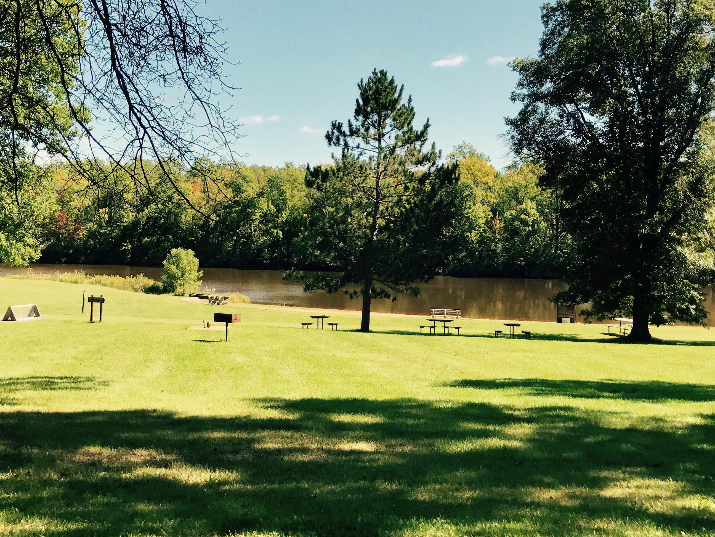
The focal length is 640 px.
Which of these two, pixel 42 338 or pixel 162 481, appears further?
pixel 42 338

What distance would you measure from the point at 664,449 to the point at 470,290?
179 ft

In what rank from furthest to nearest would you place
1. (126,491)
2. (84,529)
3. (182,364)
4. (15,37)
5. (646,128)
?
(646,128) → (182,364) → (15,37) → (126,491) → (84,529)

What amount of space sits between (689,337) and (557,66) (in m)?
13.0

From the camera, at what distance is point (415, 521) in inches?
179

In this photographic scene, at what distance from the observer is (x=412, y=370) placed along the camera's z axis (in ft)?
45.4

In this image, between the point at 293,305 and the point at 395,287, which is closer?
the point at 395,287

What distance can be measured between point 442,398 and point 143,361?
7358 mm

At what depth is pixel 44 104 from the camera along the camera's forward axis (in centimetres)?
692

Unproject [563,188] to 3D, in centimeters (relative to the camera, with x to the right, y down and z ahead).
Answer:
(870, -340, 2692)

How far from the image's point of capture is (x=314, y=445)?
6764mm

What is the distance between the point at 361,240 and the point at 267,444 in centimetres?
2490

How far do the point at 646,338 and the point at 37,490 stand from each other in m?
25.2

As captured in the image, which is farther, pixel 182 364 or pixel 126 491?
pixel 182 364

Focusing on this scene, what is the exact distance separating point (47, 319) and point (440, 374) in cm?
2006

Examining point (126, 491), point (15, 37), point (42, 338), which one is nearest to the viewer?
point (126, 491)

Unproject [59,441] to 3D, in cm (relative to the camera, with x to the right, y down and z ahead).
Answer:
(-295, 169, 650)

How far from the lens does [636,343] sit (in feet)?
80.5

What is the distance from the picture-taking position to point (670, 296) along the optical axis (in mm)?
25783

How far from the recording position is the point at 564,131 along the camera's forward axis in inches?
1033

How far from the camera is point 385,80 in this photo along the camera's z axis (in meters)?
30.8

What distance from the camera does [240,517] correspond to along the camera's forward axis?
4571 millimetres

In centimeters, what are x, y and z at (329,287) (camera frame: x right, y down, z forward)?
(-137, 86, 3151)
